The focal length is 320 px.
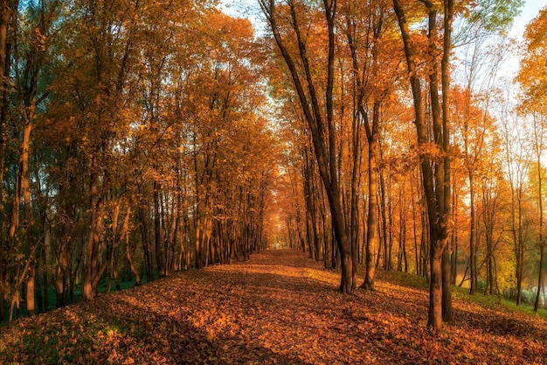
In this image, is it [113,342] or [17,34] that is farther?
[17,34]

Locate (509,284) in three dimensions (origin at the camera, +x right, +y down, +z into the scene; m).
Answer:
(28.15, 12.18, 38.34)

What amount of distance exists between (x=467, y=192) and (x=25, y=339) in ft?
77.8

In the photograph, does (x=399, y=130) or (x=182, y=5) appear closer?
(x=182, y=5)

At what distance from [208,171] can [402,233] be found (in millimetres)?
21579

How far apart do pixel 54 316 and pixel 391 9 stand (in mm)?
14695

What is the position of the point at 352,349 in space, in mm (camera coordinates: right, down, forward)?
(1488, 3141, 6059)

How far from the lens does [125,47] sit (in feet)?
37.2

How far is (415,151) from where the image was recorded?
743 cm

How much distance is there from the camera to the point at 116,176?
11125mm

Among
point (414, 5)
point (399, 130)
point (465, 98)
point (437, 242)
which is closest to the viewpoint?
point (437, 242)

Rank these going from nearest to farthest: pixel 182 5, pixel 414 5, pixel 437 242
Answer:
1. pixel 437 242
2. pixel 414 5
3. pixel 182 5

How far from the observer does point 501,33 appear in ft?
37.0

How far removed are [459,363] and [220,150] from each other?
49.3ft

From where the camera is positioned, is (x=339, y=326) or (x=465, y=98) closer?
(x=339, y=326)

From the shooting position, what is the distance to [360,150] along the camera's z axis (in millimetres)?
18125

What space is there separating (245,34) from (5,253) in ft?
56.0

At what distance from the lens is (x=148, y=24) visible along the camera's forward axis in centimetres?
1153

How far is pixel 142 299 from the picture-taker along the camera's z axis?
993cm

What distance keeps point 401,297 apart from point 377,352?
787 cm

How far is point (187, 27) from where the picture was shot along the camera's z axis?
1358 cm

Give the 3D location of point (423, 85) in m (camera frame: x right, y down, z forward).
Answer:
(8.56, -5.54, 18.39)

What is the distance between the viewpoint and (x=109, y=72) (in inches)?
453
